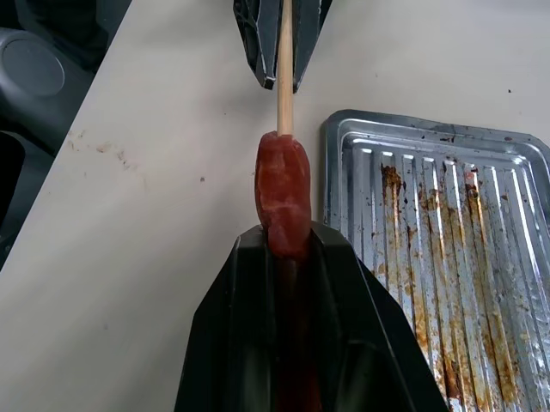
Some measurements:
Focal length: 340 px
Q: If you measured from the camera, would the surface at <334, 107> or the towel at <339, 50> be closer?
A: no towel in view
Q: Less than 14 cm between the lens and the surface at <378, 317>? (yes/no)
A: yes
